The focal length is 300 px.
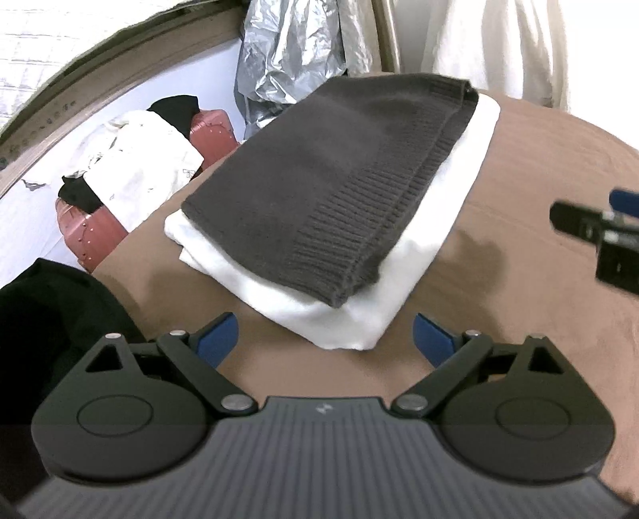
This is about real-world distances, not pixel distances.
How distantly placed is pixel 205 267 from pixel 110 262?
23.0cm

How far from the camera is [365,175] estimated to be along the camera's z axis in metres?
0.296

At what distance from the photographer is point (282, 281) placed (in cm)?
24.6

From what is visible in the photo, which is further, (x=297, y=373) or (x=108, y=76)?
(x=108, y=76)

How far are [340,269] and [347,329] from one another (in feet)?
0.202

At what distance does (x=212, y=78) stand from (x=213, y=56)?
0.086 metres

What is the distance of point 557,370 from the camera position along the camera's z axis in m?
0.065

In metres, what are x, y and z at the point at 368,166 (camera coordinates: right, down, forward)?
(0.046, -0.096, 0.305)

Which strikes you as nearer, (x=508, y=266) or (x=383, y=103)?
(x=508, y=266)

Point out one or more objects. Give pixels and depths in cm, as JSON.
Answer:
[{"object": "folded white garment", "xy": [399, 280], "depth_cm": 28.0}, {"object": "red suitcase", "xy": [92, 224], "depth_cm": 43.3}, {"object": "folded dark grey knit sweater", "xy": [332, 176], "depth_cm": 30.7}]

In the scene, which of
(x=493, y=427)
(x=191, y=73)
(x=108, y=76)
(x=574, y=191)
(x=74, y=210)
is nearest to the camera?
(x=493, y=427)

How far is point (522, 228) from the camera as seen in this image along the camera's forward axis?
29.6 cm

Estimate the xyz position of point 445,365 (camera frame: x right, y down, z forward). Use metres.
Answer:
(0.035, 0.031, 0.077)

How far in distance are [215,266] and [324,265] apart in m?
0.153

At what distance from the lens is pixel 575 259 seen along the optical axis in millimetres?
250

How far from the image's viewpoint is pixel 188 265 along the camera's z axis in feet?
1.185

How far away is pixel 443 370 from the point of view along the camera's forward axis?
7.5 cm

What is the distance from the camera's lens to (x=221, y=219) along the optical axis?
0.323 m
